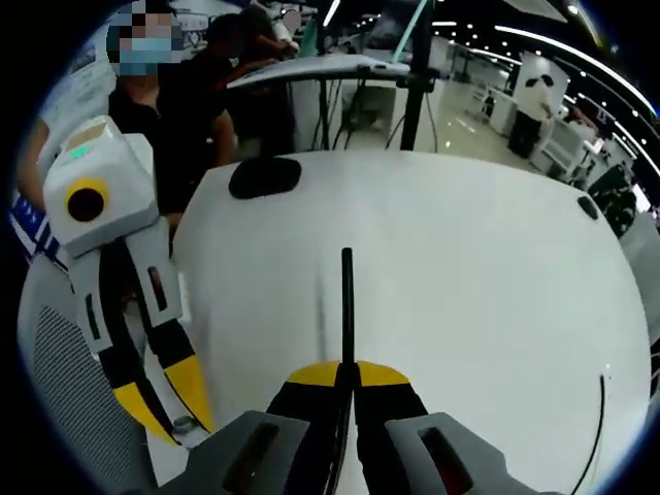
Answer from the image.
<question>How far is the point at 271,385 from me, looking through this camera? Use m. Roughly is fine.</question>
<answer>Around 0.14 m.</answer>
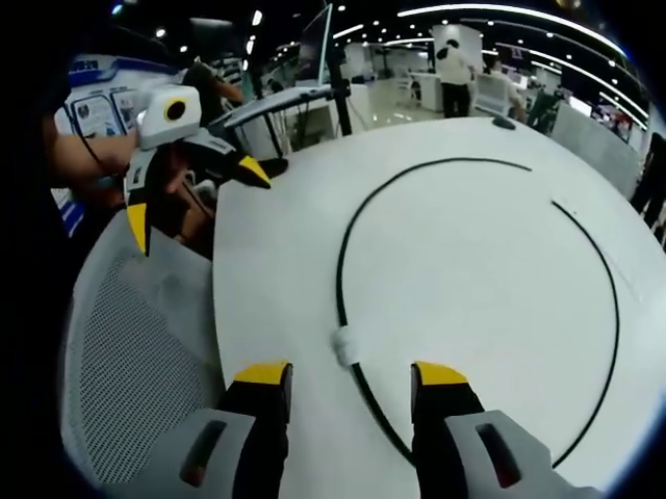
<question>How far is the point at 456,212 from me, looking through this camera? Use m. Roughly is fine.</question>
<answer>Around 0.27 m.</answer>
